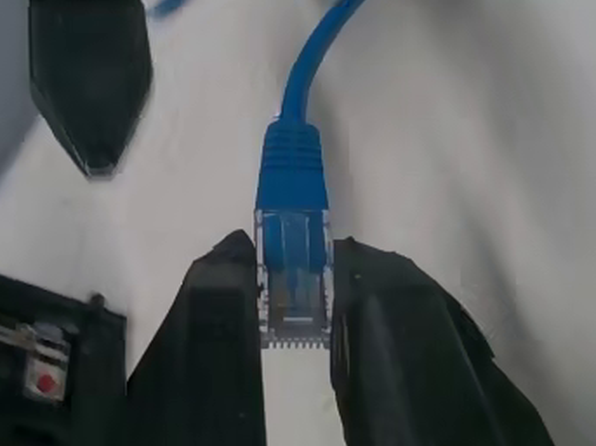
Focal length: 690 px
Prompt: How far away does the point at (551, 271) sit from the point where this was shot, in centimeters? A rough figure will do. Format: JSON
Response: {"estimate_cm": 16}

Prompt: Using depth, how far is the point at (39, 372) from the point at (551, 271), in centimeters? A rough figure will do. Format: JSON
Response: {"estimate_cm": 21}

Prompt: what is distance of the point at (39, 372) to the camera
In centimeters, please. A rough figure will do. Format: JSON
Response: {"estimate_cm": 27}

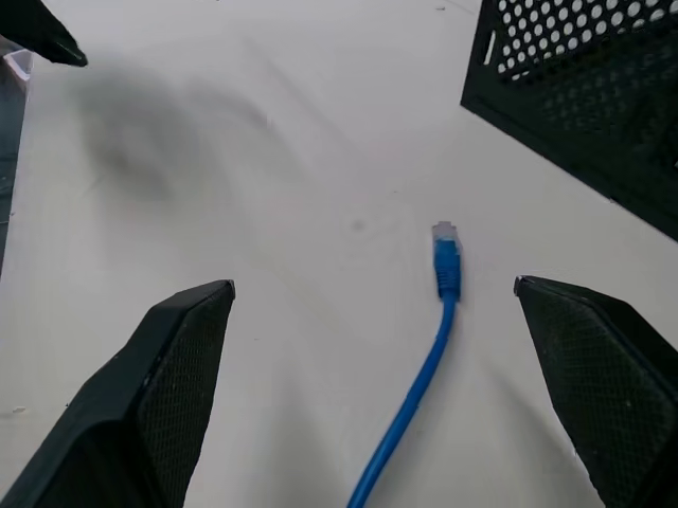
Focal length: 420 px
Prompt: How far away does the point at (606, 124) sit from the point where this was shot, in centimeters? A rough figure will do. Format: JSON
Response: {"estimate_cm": 20}

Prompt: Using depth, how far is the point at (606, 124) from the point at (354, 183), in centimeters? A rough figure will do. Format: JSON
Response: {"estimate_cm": 13}

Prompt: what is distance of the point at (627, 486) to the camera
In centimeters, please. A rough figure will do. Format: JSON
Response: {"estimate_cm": 6}

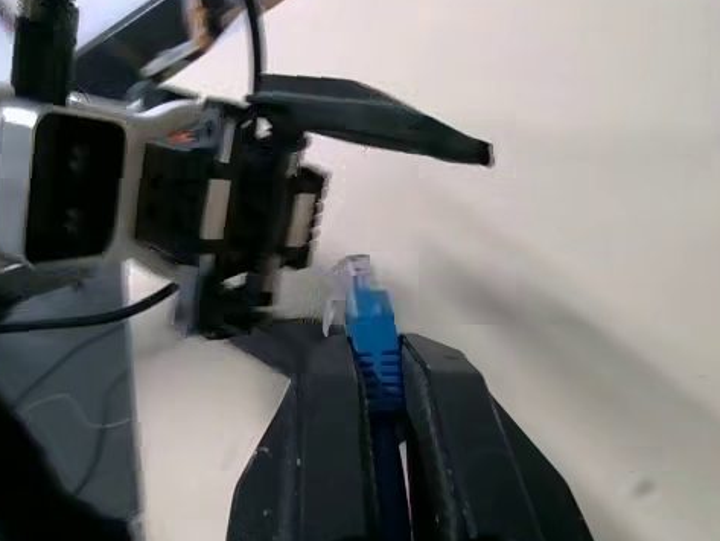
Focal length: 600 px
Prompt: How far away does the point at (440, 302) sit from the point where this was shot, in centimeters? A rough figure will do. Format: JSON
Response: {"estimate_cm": 25}

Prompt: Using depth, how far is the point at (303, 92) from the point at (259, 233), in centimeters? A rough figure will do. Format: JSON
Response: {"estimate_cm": 5}

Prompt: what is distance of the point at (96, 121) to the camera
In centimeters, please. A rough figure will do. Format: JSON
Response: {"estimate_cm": 16}

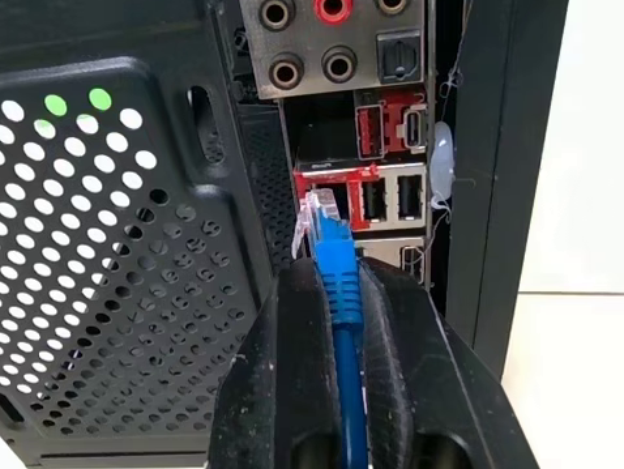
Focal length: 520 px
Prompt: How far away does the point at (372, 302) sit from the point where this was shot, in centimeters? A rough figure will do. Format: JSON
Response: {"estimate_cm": 8}

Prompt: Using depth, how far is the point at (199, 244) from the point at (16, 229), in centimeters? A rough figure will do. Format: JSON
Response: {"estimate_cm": 5}

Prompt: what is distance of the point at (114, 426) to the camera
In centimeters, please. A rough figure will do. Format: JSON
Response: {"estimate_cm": 19}

